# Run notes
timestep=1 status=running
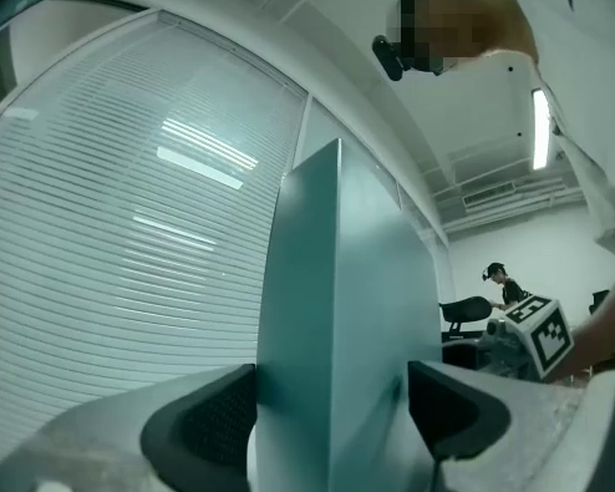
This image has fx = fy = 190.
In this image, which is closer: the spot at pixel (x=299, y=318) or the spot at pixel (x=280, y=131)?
the spot at pixel (x=299, y=318)

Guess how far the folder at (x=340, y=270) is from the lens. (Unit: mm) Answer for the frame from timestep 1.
~64 millimeters

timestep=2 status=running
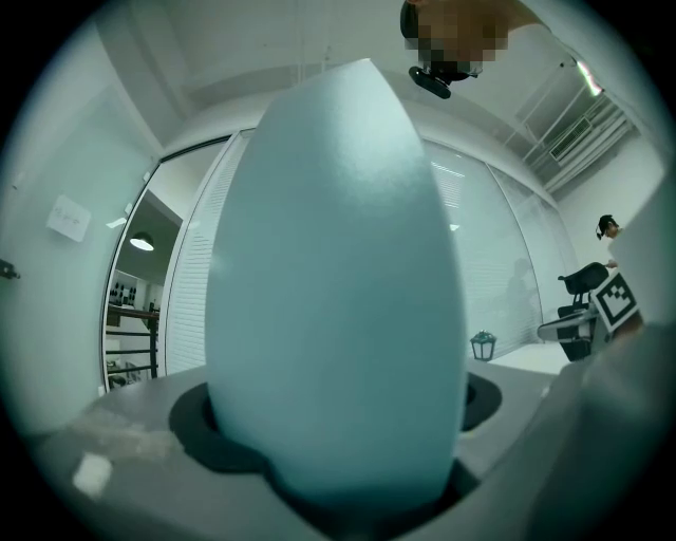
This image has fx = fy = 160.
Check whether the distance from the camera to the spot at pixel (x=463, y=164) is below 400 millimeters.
no

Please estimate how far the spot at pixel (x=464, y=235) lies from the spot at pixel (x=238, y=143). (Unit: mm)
~1606 millimeters

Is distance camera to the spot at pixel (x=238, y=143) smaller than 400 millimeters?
no

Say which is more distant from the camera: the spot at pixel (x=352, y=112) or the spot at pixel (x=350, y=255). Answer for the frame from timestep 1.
the spot at pixel (x=352, y=112)

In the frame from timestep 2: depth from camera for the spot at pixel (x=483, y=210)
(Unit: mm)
~798 millimeters

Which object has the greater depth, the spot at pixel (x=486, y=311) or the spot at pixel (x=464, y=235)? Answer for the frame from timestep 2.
the spot at pixel (x=464, y=235)

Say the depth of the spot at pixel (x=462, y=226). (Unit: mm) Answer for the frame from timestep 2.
~734 millimeters

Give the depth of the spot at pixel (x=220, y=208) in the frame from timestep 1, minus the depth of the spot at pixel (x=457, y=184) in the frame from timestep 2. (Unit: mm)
-298 millimeters

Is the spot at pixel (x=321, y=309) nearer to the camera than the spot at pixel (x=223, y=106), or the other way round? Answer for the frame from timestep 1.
the spot at pixel (x=321, y=309)

